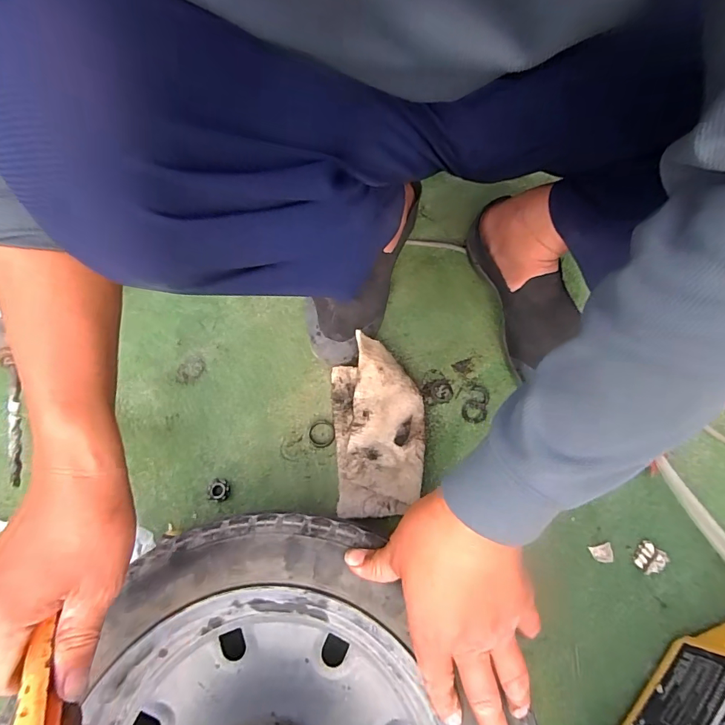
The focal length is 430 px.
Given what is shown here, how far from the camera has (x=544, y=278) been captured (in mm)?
483

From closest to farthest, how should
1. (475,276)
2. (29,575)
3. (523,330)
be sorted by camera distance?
(29,575)
(523,330)
(475,276)

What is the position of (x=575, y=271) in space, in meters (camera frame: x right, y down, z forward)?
(0.286, -0.122, 0.580)

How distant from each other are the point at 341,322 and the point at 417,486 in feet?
0.710

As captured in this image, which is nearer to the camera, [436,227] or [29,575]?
[29,575]

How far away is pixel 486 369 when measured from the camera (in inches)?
21.23

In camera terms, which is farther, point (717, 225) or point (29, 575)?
point (29, 575)

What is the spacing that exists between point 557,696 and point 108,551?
403 mm

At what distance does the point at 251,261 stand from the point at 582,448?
0.220 m

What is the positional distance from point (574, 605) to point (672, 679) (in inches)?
3.36

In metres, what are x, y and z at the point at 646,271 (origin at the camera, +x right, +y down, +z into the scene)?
(0.136, -0.044, 0.207)

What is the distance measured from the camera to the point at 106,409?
30.1cm

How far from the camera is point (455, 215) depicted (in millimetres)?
637

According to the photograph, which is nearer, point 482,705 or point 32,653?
point 32,653

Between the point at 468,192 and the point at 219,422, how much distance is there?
476 millimetres

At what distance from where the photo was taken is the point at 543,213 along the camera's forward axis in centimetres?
45.0

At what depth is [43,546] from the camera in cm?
26.0

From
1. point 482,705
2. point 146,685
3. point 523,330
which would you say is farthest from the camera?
point 523,330

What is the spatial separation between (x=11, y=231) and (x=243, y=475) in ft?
1.069

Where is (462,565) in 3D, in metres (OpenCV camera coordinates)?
(0.066, 0.135, 0.286)

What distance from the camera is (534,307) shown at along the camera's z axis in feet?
1.592

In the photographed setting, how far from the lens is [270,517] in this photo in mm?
396

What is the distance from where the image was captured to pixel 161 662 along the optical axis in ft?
1.222
